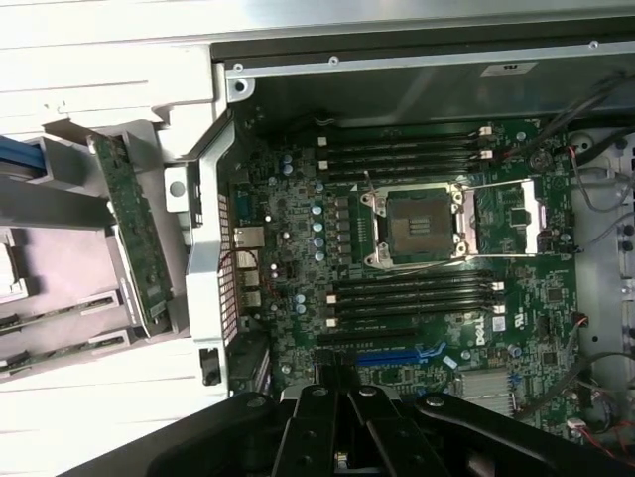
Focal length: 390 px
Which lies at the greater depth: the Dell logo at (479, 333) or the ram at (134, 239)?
Farther: the Dell logo
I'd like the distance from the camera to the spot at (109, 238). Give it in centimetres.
Somewhere near 28.9 centimetres.
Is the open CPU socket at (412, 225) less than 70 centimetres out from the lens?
yes
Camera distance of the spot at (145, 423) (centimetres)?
The spot at (145, 423) sits about 37.4 centimetres away.
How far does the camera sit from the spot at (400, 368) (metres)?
The depth is 0.357 metres.
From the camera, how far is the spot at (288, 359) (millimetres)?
Estimated at 357 millimetres.
